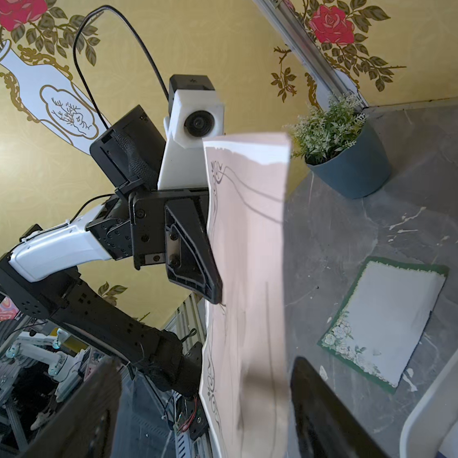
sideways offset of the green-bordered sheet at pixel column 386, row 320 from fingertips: Right: 26.1cm
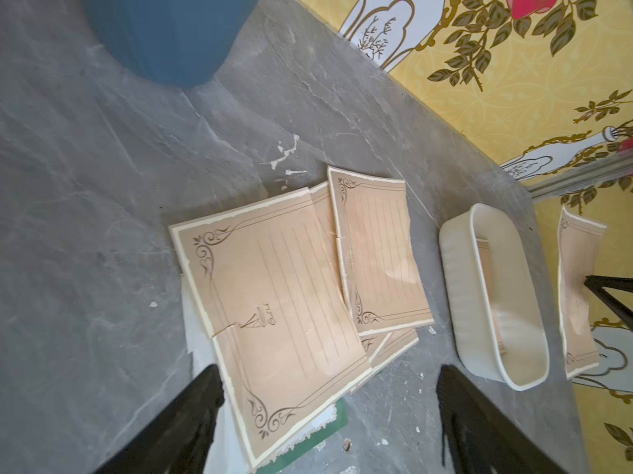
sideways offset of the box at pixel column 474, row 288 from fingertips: Right: 19.5cm
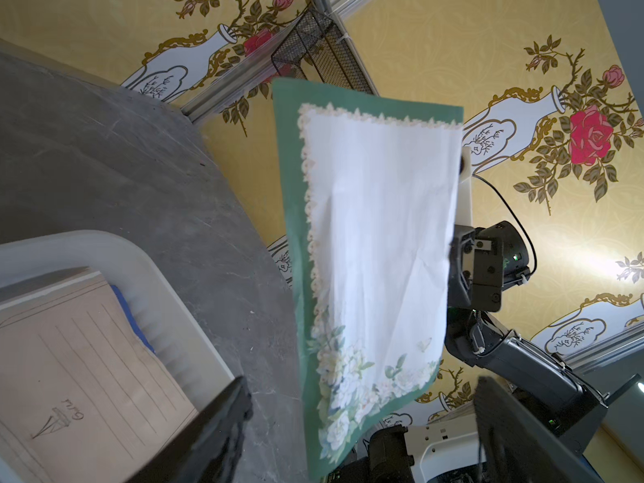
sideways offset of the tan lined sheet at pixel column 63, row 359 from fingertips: Left: 24.8cm
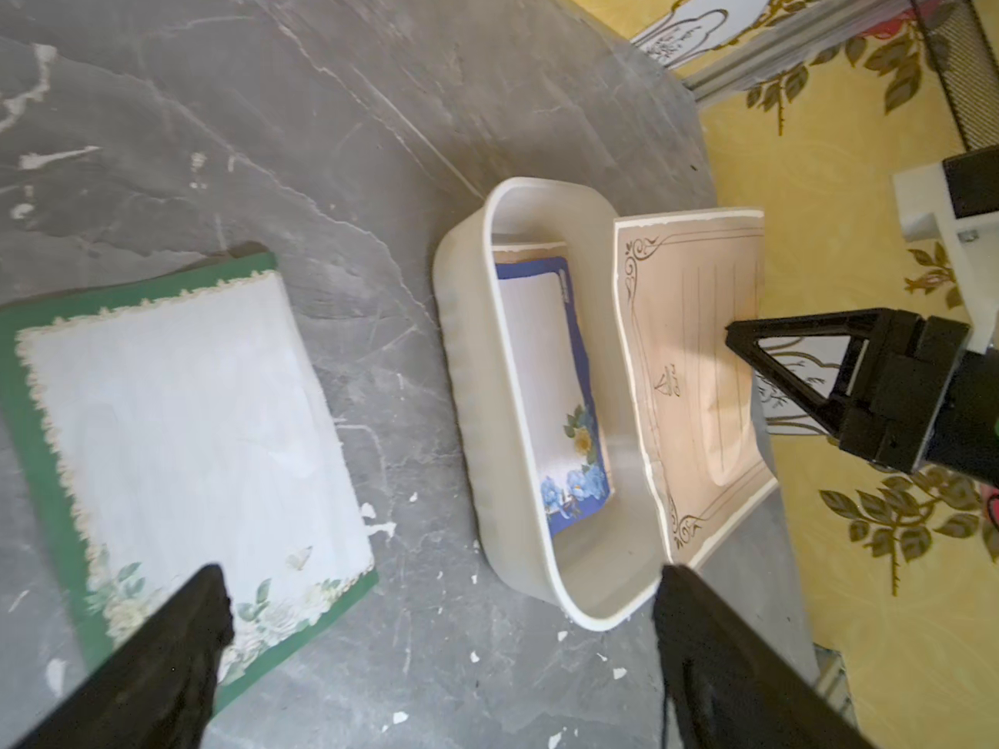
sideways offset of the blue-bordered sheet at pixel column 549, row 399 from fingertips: Right: 7.9cm
